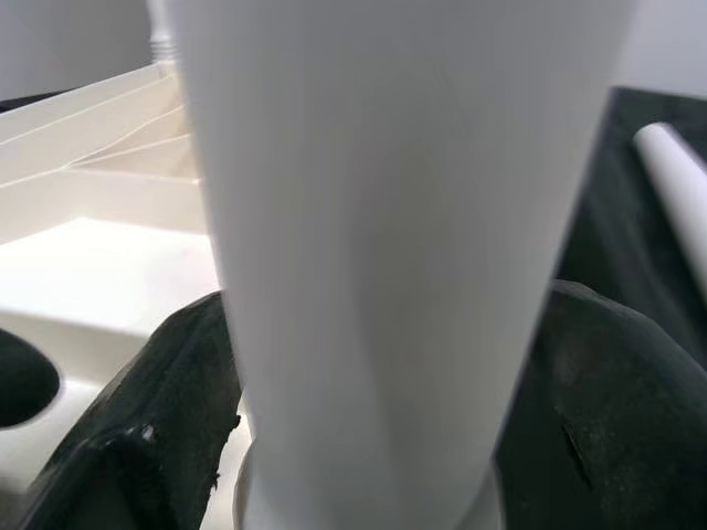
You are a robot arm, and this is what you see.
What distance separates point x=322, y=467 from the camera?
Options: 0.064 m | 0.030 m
0.064 m
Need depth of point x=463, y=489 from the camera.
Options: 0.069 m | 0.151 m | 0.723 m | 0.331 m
0.069 m
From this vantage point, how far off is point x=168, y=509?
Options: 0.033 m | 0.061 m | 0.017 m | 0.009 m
0.061 m
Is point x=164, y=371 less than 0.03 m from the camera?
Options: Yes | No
No
